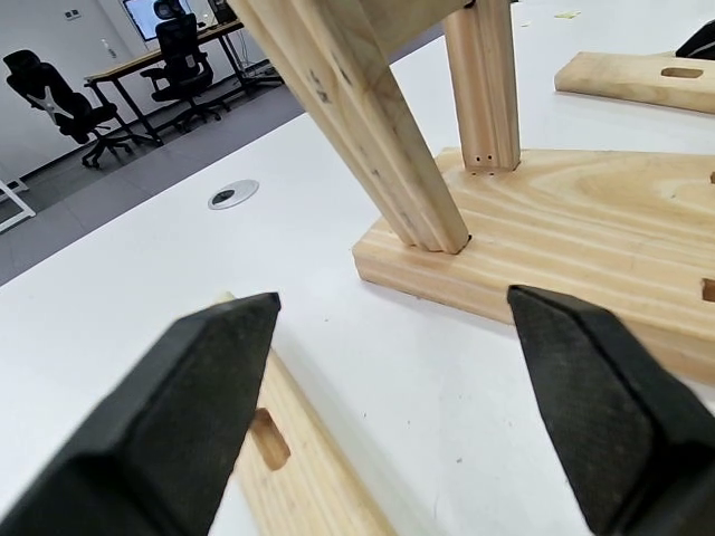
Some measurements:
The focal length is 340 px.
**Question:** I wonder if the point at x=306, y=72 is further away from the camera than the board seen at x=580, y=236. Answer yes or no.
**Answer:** No.

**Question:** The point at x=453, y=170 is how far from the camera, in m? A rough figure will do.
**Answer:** 0.25 m.

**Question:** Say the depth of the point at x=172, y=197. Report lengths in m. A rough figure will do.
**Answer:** 0.43 m.

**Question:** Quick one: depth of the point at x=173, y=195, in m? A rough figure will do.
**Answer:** 0.43 m.

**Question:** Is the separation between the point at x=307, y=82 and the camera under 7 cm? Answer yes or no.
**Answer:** No.

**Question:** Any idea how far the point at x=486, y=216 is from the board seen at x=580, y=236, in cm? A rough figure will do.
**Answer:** 5 cm.

